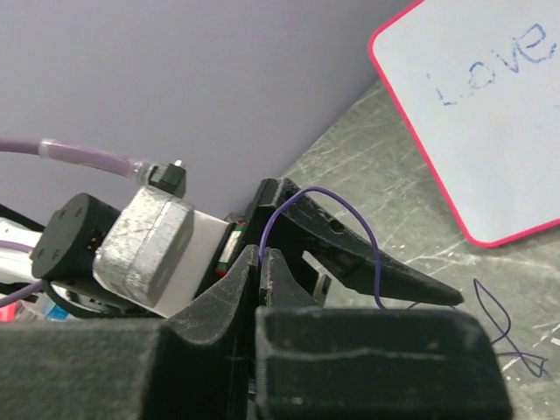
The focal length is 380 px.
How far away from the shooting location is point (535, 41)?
1.287 ft

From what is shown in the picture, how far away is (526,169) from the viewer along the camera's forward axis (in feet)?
1.374

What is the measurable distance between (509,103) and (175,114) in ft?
1.602

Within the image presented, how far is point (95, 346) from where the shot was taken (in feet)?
0.106

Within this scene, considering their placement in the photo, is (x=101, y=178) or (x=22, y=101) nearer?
(x=22, y=101)

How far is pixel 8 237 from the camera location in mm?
389

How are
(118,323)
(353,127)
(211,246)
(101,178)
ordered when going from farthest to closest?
1. (353,127)
2. (101,178)
3. (211,246)
4. (118,323)

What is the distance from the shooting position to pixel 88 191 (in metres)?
0.656

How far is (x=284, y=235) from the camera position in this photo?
0.720 feet

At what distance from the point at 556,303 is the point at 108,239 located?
1.457ft

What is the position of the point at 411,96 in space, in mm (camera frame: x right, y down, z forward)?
(160, -138, 461)

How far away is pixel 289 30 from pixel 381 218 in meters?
0.350

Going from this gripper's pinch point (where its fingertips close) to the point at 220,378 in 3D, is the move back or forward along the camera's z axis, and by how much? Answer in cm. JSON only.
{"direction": "back", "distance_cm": 9.6}

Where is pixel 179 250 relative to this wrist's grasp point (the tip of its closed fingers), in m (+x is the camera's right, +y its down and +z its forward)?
(-0.040, 0.001, 0.026)

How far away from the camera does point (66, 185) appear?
636mm

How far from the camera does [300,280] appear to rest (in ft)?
0.784

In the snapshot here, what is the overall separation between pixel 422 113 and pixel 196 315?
0.446 meters

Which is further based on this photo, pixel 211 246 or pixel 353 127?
pixel 353 127

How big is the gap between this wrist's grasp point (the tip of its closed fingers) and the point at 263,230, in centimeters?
5.2

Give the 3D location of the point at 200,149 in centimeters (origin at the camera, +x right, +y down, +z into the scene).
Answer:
(-14.5, -11.1, 69.5)

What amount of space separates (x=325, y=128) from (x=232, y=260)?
613 millimetres

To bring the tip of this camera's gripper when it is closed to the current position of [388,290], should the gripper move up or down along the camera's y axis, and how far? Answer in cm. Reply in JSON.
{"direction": "down", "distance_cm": 2.9}

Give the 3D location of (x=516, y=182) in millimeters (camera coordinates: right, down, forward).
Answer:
(267, -31, 425)

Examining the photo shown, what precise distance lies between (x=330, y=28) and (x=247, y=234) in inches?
22.71

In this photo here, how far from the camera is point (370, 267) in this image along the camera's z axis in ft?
0.707

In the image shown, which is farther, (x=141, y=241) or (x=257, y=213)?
(x=257, y=213)

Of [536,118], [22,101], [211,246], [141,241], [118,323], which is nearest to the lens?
[118,323]
